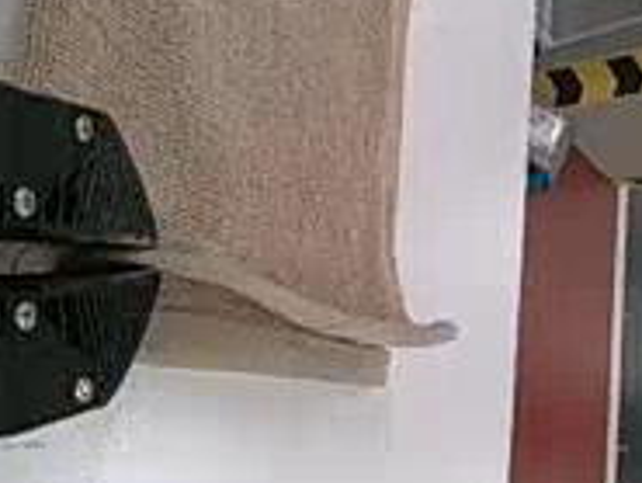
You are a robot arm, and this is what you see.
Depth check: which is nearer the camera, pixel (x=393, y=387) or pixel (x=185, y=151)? Pixel (x=185, y=151)
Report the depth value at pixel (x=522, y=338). About 218.2cm
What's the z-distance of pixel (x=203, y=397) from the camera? About 24.5cm
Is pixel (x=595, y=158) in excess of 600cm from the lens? No
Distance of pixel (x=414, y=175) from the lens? About 34.8cm
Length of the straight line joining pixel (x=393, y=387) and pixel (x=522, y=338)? About 195.8cm
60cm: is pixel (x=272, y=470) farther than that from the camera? No
